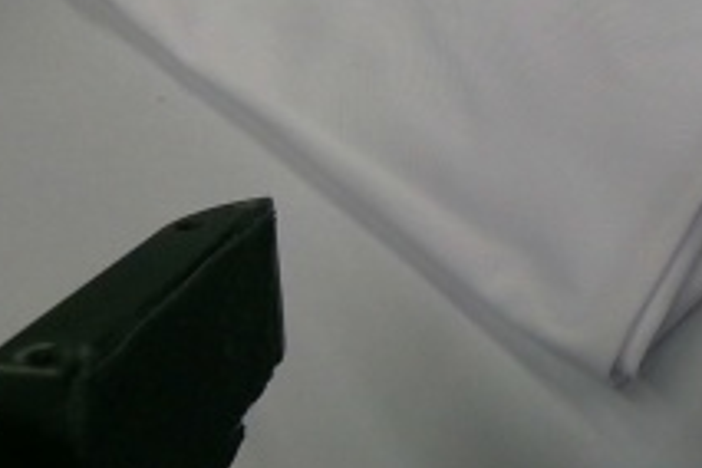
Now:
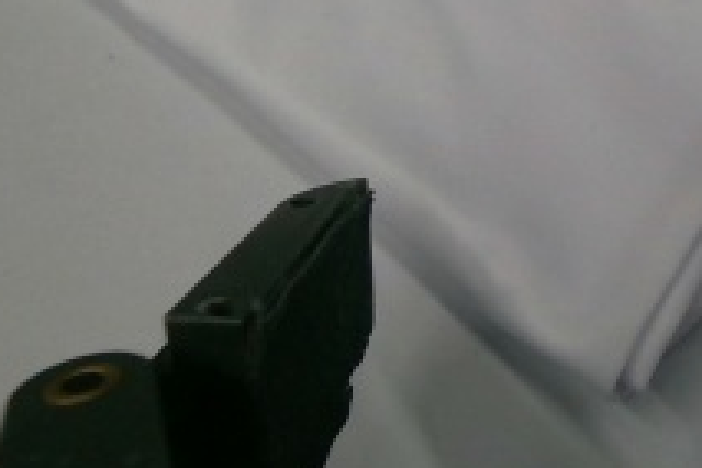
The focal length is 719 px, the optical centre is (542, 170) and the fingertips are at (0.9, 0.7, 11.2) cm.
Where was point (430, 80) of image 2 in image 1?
[445, 119]
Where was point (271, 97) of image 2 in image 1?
[308, 134]
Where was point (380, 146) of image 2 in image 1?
[404, 176]
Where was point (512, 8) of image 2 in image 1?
[514, 56]
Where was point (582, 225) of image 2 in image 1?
[577, 240]
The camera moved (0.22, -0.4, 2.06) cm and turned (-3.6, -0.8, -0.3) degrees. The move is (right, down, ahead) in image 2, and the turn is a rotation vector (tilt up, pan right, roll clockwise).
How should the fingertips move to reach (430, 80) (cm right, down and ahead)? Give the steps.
Same point in image 1: (445, 119)
Lens distortion: small
Corrected for the turn = (445, 119) rotated by (3.6, 0.8, 0.3) degrees = (455, 73)
Disparity in x = 455 - 430 = 25 px
Pixels from centre = 455 - 542 = -87 px
Depth = (focal length * move right - pixels from centre * move ahead) / disparity = (719 * 0.22 - (-87) * 2.06) / 25 = (158.18 - (-179.22)) / 25 = 337.4 / 25 = 13.5 cm
Right of the camera = (x - centre x) * depth / focal length = (430 - 542) * 13.5 / 719 = -2.1 cm
Down from the camera = (y - centre y) * depth / focal length = (80 - 170) * 13.5 / 719 = -1.7 cm
From the fingertips = (right, down, depth) - fingertips = (-2.1, -1.7, 13.5) - (0.9, 0.7, 11.2) = (-3.0, -2.4, 2.3) cm
Between the fingers? no
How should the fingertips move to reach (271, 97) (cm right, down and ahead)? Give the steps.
Same point in image 1: (308, 134)
Lens distortion: small
Corrected for the turn = (308, 134) rotated by (3.6, 0.8, 0.3) degrees = (318, 88)
Disparity in x = 318 - 271 = 47 px
Pixels from centre = 318 - 542 = -224 px
Depth = (focal length * move right - pixels from centre * move ahead) / disparity = (719 * 0.22 - (-224) * 2.06) / 47 = (158.18 - (-461.44)) / 47 = 619.62 / 47 = 13.2 cm
Right of the camera = (x - centre x) * depth / focal length = (271 - 542) * 13.2 / 719 = -5.0 cm
Down from the camera = (y - centre y) * depth / focal length = (97 - 170) * 13.2 / 719 = -1.3 cm
From the fingertips = (right, down, depth) - fingertips = (-5.0, -1.3, 13.2) - (0.9, 0.7, 11.2) = (-5.9, -2.0, 2.0) cm
Between the fingers? no
